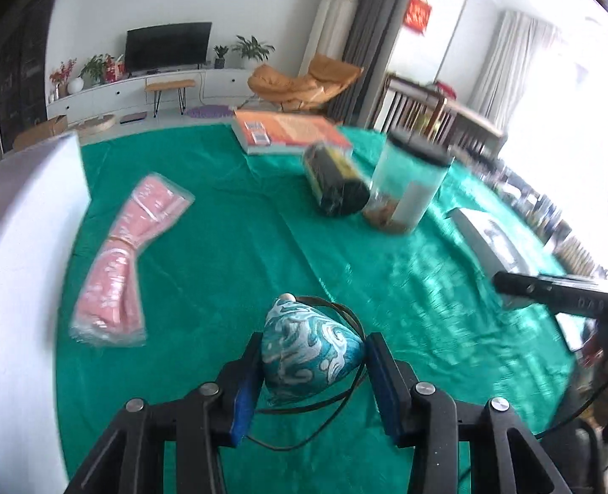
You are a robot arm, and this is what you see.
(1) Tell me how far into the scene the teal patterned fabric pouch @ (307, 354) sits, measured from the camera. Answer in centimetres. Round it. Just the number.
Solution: 9
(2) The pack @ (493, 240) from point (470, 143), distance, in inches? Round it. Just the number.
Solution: 128
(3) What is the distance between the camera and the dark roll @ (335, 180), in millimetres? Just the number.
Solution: 297
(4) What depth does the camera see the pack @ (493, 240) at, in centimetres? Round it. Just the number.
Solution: 23
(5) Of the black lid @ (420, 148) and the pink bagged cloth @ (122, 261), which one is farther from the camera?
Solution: black lid
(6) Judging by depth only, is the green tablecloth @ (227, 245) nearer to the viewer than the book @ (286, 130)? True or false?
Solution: True
